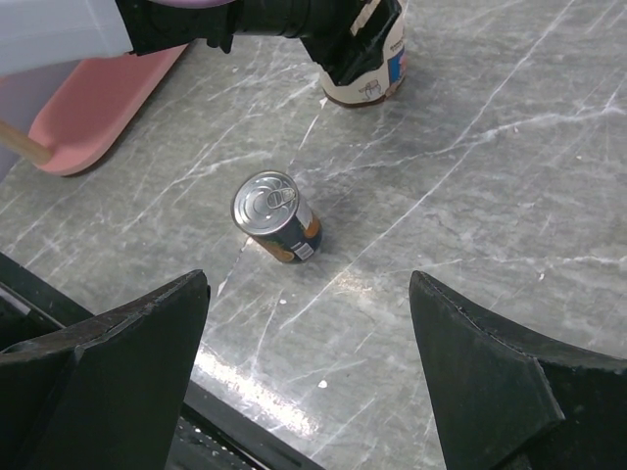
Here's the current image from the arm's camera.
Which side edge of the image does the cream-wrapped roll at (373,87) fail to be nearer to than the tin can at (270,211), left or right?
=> Left.
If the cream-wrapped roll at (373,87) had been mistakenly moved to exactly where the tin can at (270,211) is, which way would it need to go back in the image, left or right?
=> Right.
